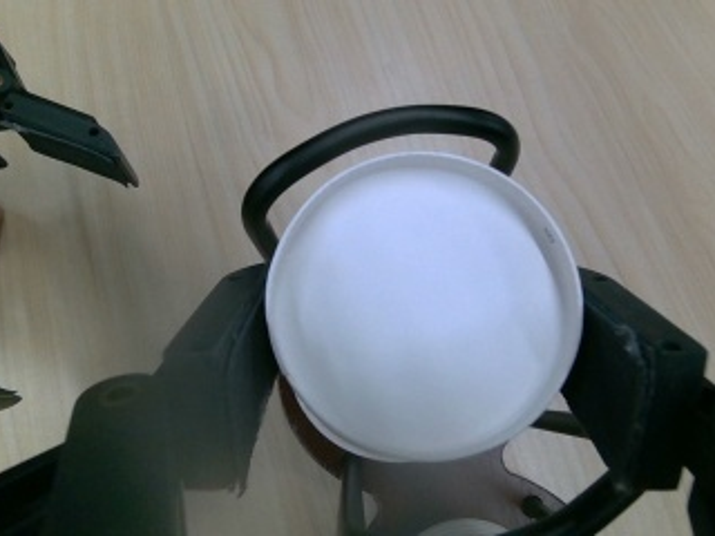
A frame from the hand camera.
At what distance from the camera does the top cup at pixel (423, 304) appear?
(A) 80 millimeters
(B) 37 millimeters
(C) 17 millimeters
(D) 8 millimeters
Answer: A
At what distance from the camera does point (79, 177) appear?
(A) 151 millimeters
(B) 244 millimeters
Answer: B
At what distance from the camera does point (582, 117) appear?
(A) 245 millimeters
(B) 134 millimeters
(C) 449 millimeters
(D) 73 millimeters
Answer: A
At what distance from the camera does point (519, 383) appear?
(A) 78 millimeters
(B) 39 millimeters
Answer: A
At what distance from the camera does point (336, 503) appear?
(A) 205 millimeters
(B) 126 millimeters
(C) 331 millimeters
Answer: A
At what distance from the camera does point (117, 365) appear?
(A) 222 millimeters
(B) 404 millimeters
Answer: A
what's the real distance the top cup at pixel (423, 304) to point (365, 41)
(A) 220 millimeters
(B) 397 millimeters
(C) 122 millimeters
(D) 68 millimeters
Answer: A
